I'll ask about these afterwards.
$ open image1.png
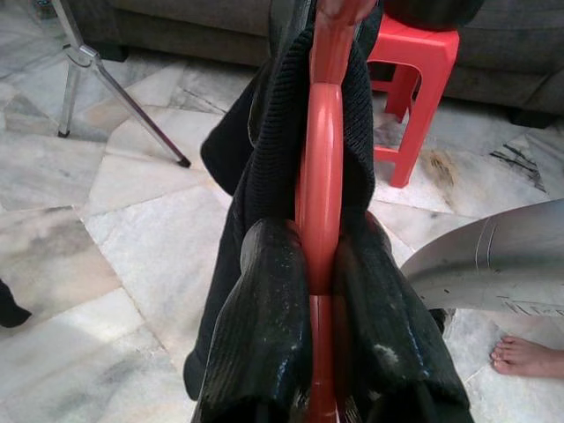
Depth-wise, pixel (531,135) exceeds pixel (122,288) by 44.8 cm.
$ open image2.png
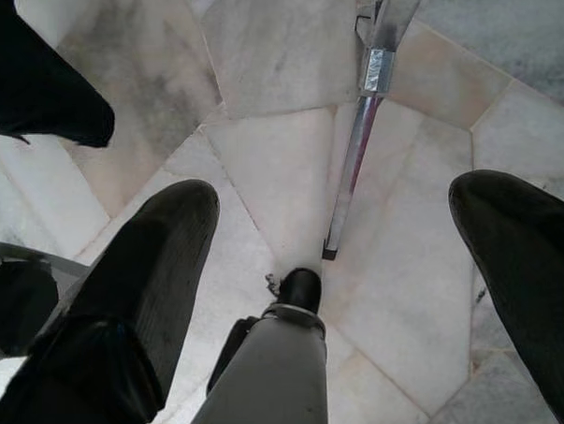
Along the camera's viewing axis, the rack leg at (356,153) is 46.9 cm out.
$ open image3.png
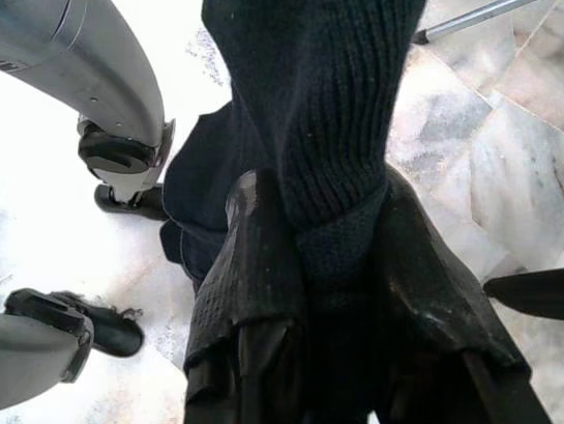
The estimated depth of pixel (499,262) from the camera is 85.6 cm.
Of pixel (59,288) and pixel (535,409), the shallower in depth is pixel (535,409).
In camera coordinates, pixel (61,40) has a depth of 25.1 cm.
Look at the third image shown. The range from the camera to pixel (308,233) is 6.5 cm.
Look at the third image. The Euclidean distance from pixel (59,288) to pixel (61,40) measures 56.9 cm.
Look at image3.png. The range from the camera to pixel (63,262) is 71.6 cm.
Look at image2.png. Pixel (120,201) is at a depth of 65.8 cm.
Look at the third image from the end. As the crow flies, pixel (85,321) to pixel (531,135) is 148.0 cm.
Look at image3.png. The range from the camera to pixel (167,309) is 72.9 cm.
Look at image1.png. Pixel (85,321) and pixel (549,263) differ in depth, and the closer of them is pixel (549,263).
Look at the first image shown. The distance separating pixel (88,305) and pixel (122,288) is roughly 7.6 cm.
